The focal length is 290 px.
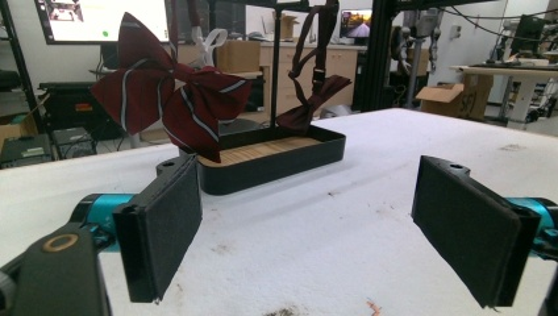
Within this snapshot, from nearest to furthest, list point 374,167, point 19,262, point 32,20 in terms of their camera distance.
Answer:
point 19,262 < point 374,167 < point 32,20

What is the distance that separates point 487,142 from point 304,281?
449 mm

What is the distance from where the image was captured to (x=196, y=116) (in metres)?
0.284

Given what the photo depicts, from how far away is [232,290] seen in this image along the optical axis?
17.1 cm

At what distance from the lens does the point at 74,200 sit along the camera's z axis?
267 millimetres

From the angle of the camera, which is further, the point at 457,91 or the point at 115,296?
the point at 457,91

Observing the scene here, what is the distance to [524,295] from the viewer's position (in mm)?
173

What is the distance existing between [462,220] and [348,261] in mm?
133

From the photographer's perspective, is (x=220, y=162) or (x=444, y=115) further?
(x=444, y=115)

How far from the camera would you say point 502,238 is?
63 millimetres

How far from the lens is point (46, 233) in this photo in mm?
219

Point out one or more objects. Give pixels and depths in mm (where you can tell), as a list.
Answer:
- striped bow tie (167, 99)
- tray (270, 158): 302 mm

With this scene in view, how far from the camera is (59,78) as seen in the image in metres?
2.454

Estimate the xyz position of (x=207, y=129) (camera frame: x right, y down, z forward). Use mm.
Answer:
(-73, -29, 291)

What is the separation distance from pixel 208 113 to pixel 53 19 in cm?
146.6

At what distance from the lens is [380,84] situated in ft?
6.074

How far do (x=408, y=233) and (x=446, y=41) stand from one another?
4.269 m

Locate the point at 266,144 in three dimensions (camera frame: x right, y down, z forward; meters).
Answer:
(-0.018, -0.020, 0.402)
